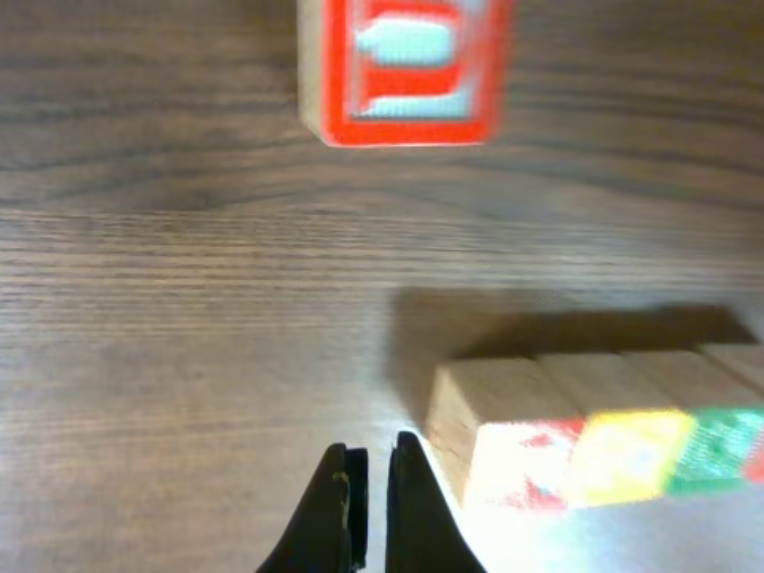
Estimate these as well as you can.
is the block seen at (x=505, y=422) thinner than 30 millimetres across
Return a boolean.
False
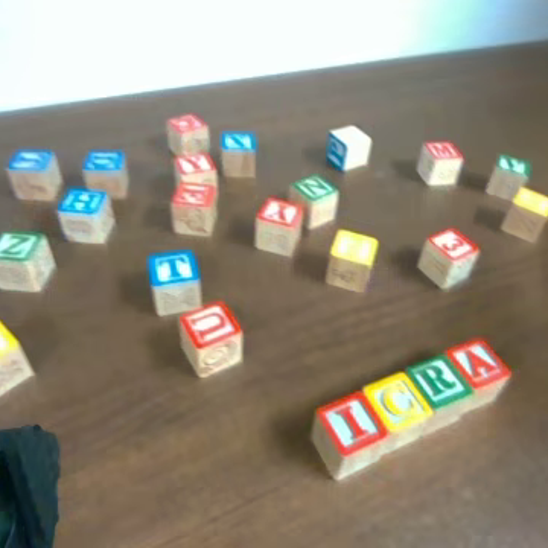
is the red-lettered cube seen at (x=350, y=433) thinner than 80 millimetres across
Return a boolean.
True
